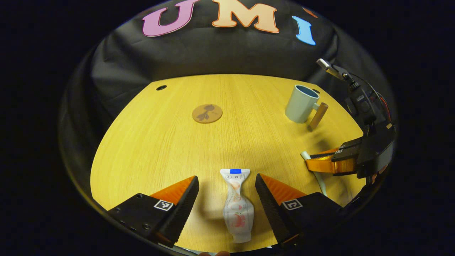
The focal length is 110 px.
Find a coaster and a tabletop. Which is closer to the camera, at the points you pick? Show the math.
Coaster: pixel (207, 113), depth: about 28.0 cm
Tabletop: pixel (249, 107), depth: about 30.9 cm
Comparison: 28.0 < 30.9
Closer to the camera: coaster
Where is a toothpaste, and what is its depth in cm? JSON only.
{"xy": [237, 206], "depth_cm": 12.1}
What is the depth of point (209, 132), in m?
0.238
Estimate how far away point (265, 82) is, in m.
0.460
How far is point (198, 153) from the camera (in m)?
0.201
